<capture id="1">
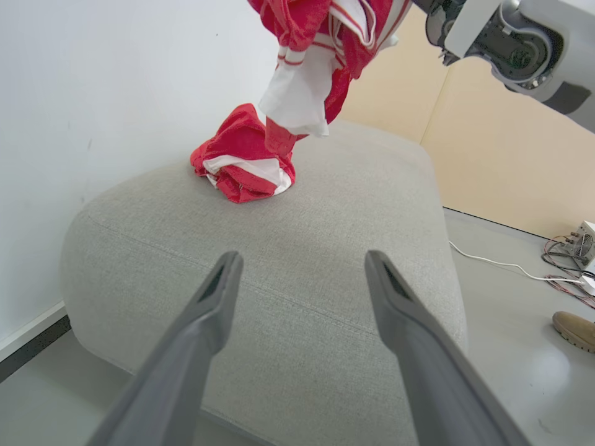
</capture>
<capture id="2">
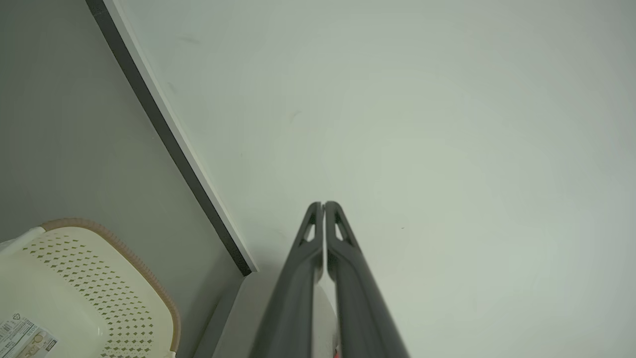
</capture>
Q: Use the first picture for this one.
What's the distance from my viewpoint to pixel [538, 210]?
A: 142.0 cm.
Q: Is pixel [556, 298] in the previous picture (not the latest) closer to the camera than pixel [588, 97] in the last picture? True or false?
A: False.
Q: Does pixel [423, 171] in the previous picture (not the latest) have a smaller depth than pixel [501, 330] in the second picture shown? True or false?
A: True.
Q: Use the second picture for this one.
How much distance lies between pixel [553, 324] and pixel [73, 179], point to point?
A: 141.3 cm.
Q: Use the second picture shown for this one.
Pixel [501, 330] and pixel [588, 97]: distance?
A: 88.5 cm.
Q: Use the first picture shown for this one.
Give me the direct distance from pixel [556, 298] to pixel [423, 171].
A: 79.5 cm.
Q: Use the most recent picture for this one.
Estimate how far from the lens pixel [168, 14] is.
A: 48.1 cm.
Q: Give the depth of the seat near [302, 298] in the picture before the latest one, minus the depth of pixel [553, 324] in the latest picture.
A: -48.1 cm.
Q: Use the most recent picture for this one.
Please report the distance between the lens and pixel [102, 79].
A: 48.1 cm.
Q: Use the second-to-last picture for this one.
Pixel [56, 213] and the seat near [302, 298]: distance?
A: 42.5 cm.
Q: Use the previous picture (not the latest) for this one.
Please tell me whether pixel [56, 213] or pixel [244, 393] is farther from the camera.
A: Pixel [56, 213].
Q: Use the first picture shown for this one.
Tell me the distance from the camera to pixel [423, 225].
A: 45.7 cm.
